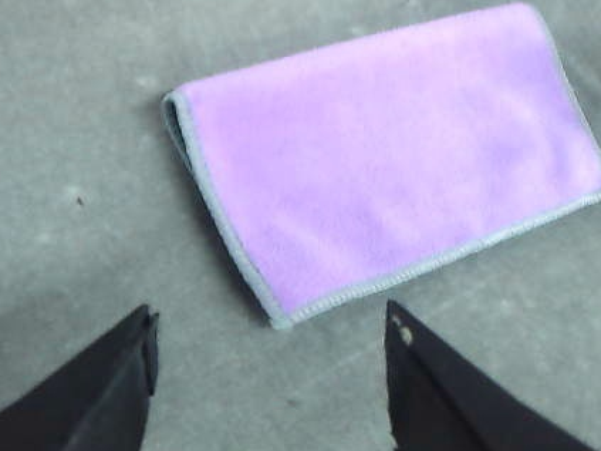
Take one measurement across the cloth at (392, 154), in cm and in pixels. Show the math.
Physical span ≈ 12.6 cm
Edges: (346, 42), (438, 265)
Span in the image = √((438 - 346)² + (265 - 42)²) = 241 px
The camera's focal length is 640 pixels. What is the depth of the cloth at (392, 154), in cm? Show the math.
Distance from the camera = focal length × physical span / span in the image = 640 × 12.6 / 241 = 33.5 cm
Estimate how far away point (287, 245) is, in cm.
28.9
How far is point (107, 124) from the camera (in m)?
0.301
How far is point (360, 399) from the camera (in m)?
0.277
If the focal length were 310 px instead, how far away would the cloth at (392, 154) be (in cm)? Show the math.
Distance from the camera = focal length × physical span / span in the image = 310 × 12.6 / 241 = 16.2 cm
